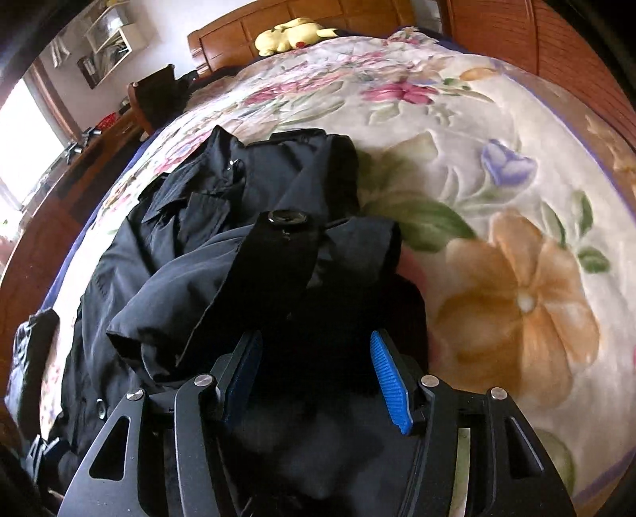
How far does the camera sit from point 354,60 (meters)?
Depth: 0.646m.
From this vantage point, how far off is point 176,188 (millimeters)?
Roughly 300mm from the viewpoint.
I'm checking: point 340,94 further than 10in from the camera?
Yes.
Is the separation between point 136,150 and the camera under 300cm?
Yes.
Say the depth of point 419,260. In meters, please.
0.170m from the camera.
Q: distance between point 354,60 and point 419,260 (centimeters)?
Roughly 89.8cm in a straight line.
